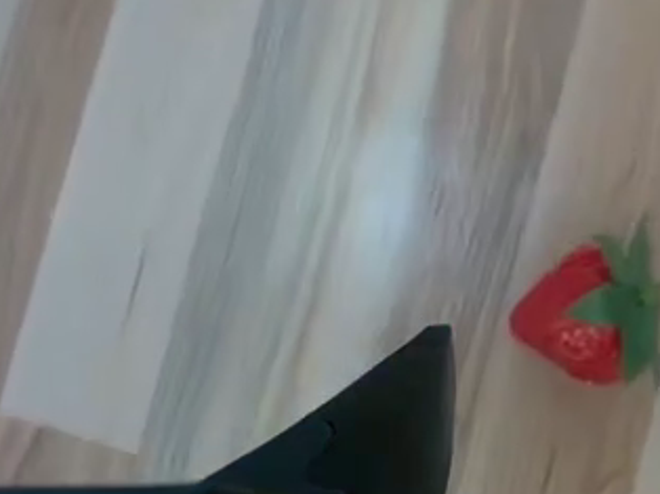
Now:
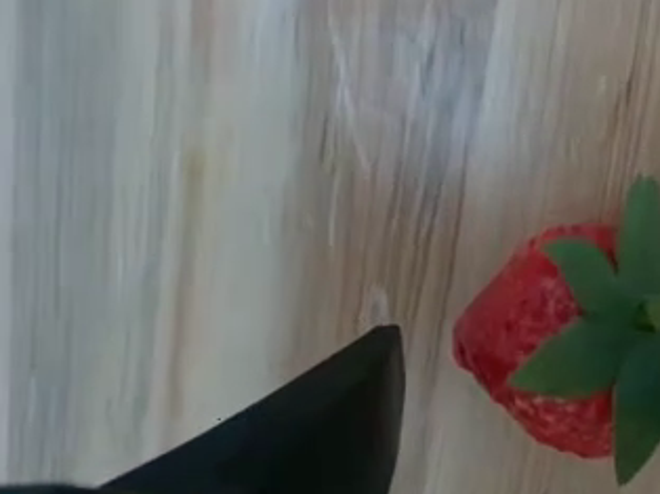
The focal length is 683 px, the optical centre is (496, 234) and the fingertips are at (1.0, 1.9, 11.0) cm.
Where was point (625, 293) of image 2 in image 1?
[624, 285]
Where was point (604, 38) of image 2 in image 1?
[617, 144]
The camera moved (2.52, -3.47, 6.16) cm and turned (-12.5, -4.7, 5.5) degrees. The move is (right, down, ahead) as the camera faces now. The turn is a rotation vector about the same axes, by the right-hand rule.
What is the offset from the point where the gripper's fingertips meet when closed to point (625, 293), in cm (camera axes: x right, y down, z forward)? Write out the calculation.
In image 1: (624, 285)
Lens distortion: small
Without the rotation = (624, 285) rotated by (12.5, 4.7, -5.5) degrees = (682, 119)
Parallax in y = 119 - 293 = -174 px
Pixels from centre = 119 - 234 = -115 px
Depth = (focal length · move down - pixels from centre · move ahead) / parallax = (683 · (-3.47) - (-115) · 6.16) / (-174) = (-2370.01 - (-708.4)) / (-174) = -1661.61 / (-174) = 9.5 cm
Right of the camera = (x - centre x) · depth / focal length = (625 - 496) · 9.5 / 683 = 1.8 cm
Down from the camera = (y - centre y) · depth / focal length = (293 - 234) · 9.5 / 683 = 0.8 cm
Offset = (right, down, depth) - fingertips = (1.8, 0.8, 9.5) - (1.0, 1.9, 11.0) = (0.8, -1.1, -1.5) cm
Is that point where the fingertips would close? maybe
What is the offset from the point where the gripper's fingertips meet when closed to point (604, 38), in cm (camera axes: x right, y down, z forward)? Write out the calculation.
In image 1: (617, 144)
Lens distortion: small
Without the rotation = (617, 144) rotated by (12.5, 4.7, -5.5) degrees = (667, -33)
Parallax in y = -33 - 38 = -71 px
Pixels from centre = -33 - 234 = -267 px
Depth = (focal length · move down - pixels from centre · move ahead) / parallax = (683 · (-3.47) - (-267) · 6.16) / (-71) = (-2370.01 - (-1644.72)) / (-71) = -725.29 / (-71) = 10.2 cm
Right of the camera = (x - centre x) · depth / focal length = (604 - 496) · 10.2 / 683 = 1.6 cm
Down from the camera = (y - centre y) · depth / focal length = (38 - 234) · 10.2 / 683 = -2.9 cm
Offset = (right, down, depth) - fingertips = (1.6, -2.9, 10.2) - (1.0, 1.9, 11.0) = (0.6, -4.8, -0.8) cm
Is that point where the fingertips would close? no
